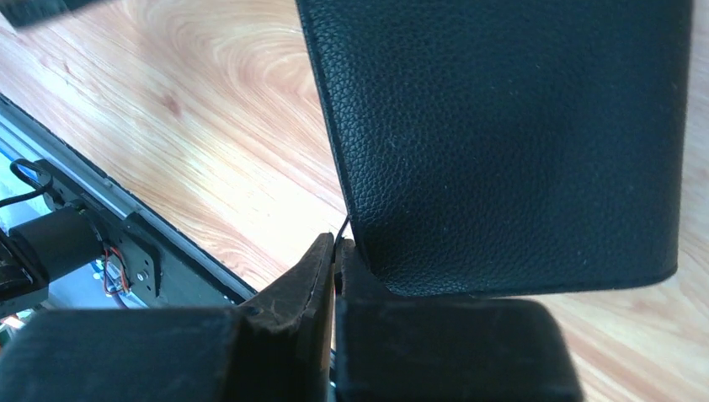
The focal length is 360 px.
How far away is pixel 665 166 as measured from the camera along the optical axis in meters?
0.108

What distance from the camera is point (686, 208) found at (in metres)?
0.125

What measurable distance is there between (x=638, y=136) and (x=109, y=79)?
0.325 meters

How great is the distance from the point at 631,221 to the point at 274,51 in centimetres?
16.8

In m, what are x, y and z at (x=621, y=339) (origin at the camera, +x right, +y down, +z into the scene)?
(0.115, 0.059, 0.155)

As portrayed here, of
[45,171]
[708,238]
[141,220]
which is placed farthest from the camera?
[45,171]

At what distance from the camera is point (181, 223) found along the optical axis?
0.304m

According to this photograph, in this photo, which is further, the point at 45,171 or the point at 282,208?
the point at 45,171

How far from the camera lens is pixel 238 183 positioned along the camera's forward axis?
24.3cm

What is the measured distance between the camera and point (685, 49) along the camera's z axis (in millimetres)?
100

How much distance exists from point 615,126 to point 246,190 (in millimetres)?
202

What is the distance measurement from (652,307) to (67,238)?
0.450 m

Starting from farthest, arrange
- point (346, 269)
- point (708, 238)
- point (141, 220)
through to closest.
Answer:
point (141, 220) → point (708, 238) → point (346, 269)

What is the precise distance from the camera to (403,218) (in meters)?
0.123

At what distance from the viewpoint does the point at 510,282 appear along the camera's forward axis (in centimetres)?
12.2

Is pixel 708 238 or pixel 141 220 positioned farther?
pixel 141 220

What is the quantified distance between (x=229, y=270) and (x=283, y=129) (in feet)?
0.513

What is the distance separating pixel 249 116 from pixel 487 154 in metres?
0.148

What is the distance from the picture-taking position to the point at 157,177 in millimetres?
293

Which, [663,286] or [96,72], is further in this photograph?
[96,72]

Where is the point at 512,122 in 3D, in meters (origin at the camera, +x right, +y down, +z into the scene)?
(0.048, -0.024, 0.109)

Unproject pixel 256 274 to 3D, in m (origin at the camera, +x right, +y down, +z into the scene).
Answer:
(-0.075, 0.056, 0.276)

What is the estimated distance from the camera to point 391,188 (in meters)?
0.122
